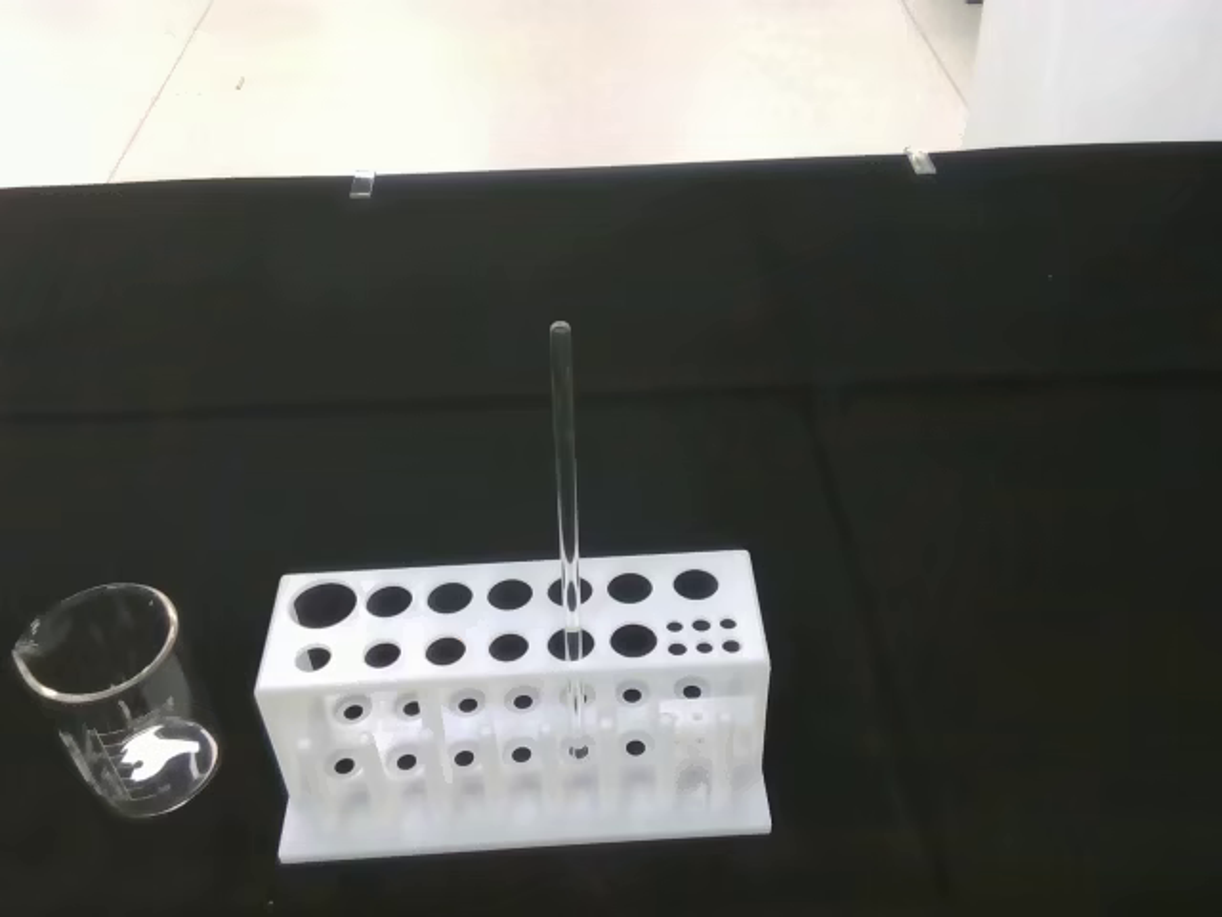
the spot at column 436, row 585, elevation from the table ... 8.8 cm.
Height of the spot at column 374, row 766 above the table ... 3.3 cm.
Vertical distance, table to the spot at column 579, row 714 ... 5.2 cm.
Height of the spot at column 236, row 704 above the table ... 0.0 cm.
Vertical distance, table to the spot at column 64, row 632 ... 8.5 cm.
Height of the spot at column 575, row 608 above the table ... 9.4 cm.
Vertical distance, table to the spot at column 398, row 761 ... 2.8 cm.
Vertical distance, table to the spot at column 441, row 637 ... 8.8 cm.
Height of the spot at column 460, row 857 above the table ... 0.0 cm.
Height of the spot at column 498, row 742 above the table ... 3.2 cm.
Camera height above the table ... 49.6 cm.
